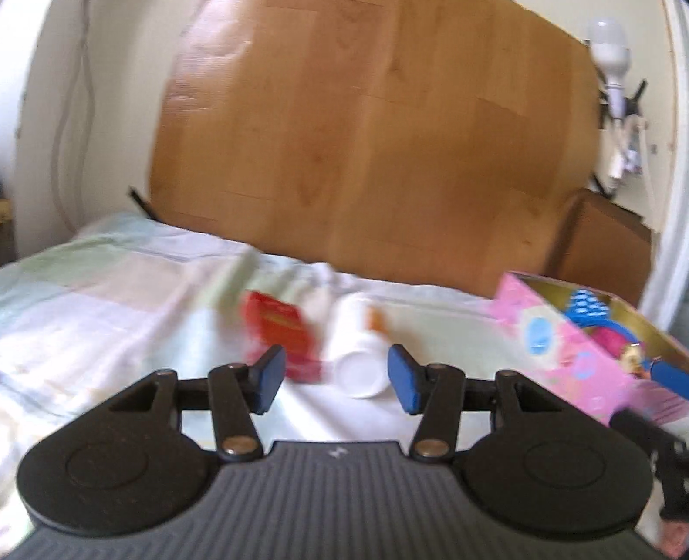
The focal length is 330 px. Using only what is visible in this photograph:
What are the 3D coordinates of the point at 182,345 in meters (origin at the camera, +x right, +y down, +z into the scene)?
(-0.129, 0.053, 0.234)

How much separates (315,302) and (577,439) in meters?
0.324

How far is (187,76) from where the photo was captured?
400mm

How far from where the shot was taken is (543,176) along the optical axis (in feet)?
1.487

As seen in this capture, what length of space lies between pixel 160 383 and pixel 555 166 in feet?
1.946

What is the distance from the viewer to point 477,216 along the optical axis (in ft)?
1.599

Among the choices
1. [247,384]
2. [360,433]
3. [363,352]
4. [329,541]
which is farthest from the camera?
[363,352]

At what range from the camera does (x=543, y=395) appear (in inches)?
2.99

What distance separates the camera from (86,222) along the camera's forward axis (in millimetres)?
471

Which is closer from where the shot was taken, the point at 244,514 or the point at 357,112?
the point at 244,514

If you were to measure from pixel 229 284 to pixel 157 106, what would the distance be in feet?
1.178

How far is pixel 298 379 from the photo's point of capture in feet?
0.774

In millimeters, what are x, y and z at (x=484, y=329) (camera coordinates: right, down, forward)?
(189, 66, 405)

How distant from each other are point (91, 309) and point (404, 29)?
54.1 centimetres

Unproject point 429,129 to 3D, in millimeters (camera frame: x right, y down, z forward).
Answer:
(125, -219, 427)

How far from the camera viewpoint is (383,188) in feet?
1.525

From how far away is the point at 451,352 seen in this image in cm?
33.4

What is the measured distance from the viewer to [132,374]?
185 millimetres

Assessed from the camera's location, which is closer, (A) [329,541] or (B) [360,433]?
(A) [329,541]

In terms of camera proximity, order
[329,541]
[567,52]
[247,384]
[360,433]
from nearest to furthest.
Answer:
[329,541] → [247,384] → [360,433] → [567,52]

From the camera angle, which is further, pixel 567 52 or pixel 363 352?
pixel 567 52

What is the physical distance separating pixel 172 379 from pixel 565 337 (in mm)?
362

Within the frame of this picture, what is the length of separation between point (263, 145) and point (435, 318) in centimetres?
34.4
